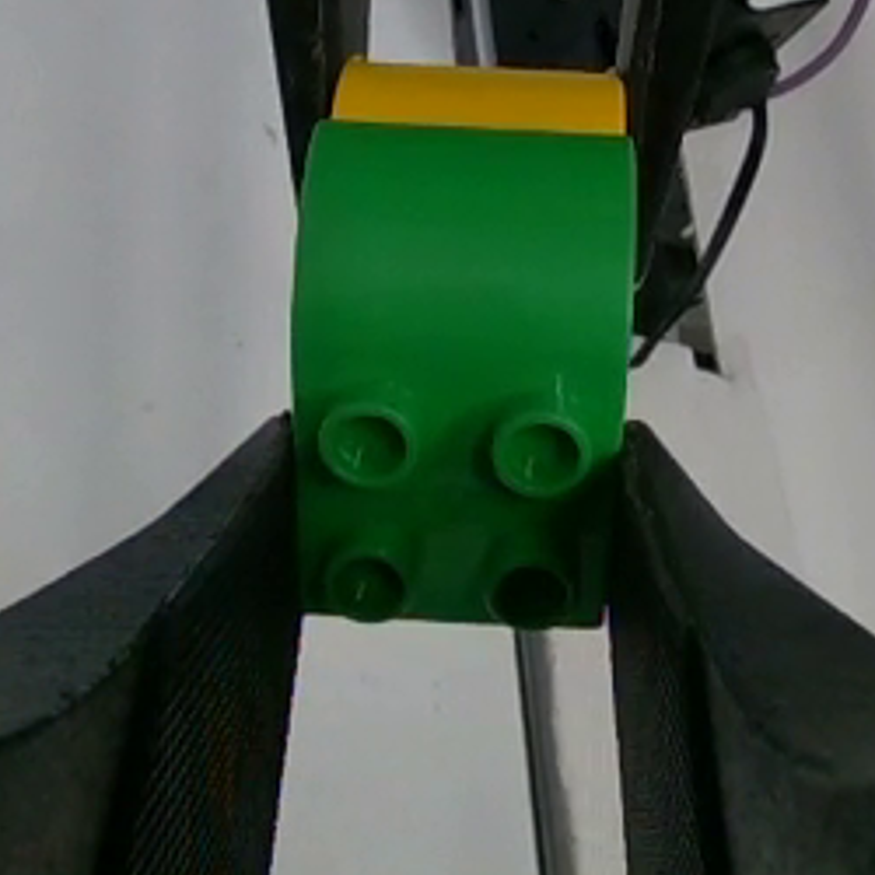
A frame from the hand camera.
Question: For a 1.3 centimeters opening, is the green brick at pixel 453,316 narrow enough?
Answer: Nope.

